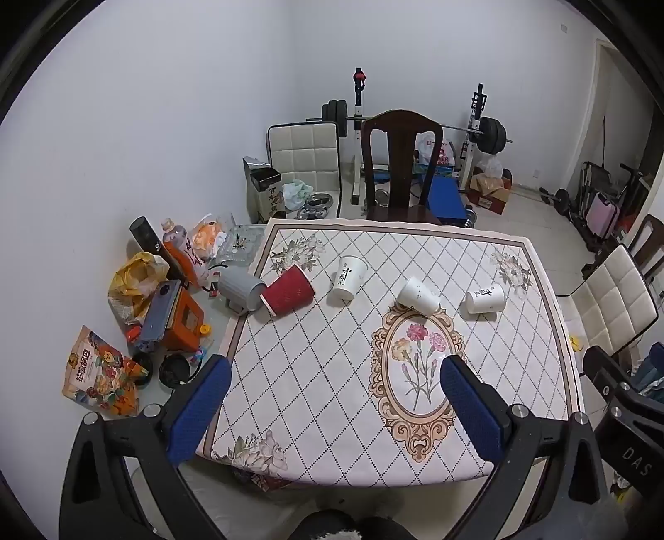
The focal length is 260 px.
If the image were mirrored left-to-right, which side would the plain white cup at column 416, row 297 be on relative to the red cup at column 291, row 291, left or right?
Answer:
Left.
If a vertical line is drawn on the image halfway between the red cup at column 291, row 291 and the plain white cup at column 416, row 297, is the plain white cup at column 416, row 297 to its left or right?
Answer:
Right.
